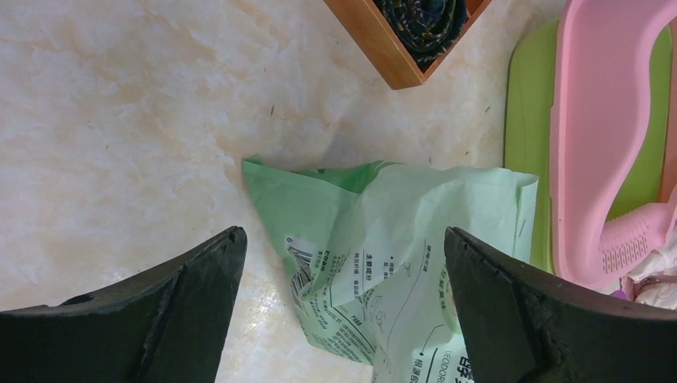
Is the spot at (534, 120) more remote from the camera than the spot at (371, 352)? Yes.
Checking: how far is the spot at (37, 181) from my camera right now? 235 millimetres.
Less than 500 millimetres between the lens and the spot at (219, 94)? Yes.
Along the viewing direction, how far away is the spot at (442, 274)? 212 millimetres.
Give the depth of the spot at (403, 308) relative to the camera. 225 millimetres.
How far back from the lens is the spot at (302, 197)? 274 millimetres.
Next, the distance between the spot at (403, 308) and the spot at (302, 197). 113 millimetres.
